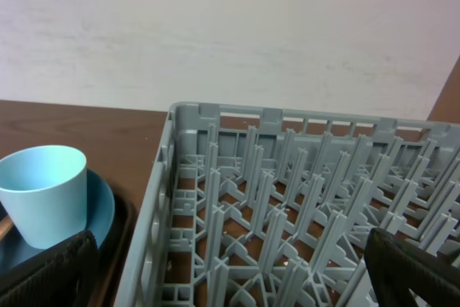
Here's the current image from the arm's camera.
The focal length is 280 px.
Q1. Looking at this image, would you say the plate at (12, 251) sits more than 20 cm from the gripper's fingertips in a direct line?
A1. Yes

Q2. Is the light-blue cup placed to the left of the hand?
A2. Yes

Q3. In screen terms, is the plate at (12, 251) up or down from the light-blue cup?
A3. Down

